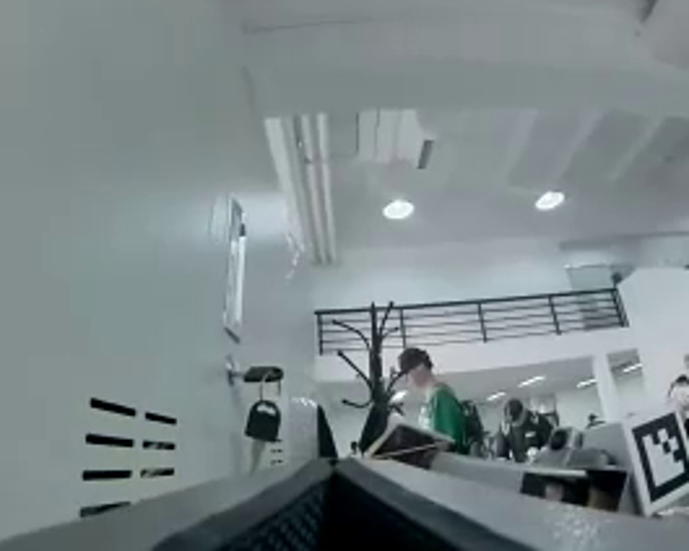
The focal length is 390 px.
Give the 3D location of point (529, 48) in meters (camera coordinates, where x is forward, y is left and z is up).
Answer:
(1.273, -0.693, 0.841)

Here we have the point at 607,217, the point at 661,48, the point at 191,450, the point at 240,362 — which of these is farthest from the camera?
the point at 607,217

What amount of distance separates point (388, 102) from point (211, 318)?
1.381 meters

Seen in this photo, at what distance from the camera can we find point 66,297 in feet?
0.314

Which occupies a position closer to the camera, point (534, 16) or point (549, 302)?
point (534, 16)

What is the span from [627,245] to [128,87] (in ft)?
27.929

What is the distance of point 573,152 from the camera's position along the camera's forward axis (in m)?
4.897

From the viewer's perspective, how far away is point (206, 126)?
0.767 feet

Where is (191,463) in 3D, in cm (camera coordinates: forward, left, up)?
(17.3, 7.4, -9.2)

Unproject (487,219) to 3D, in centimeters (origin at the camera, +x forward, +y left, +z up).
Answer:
(630.6, -237.3, 92.2)

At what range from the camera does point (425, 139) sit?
4747 millimetres

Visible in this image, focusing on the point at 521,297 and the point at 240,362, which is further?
the point at 521,297

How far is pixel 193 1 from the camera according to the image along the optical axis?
202mm

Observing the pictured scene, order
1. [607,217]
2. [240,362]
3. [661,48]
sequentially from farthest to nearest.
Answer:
[607,217] > [661,48] > [240,362]

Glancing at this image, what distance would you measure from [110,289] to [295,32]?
59.40 inches

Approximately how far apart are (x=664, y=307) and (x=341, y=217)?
5614 mm

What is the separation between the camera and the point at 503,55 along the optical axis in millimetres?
1257

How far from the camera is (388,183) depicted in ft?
18.074

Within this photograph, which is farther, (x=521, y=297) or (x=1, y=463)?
(x=521, y=297)

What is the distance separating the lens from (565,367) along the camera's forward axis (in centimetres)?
637.8

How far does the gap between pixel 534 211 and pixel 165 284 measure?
687.0cm

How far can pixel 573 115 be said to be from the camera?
4317 mm

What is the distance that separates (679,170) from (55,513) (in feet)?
24.428
